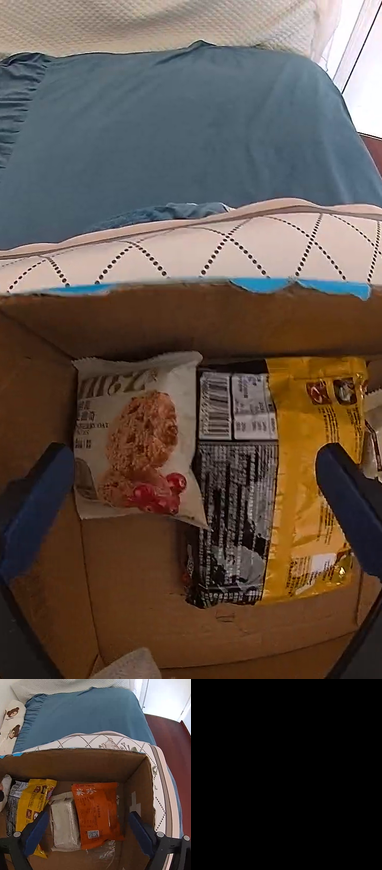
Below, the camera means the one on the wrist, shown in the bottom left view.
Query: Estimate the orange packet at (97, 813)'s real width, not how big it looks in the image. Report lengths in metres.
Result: Around 0.066 metres across.
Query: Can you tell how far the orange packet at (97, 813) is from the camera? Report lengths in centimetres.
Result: 16.7 centimetres from the camera.
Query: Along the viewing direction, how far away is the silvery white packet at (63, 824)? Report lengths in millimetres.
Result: Roughly 173 millimetres.
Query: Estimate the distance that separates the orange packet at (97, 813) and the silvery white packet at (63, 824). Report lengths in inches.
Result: Roughly 2.5 inches.
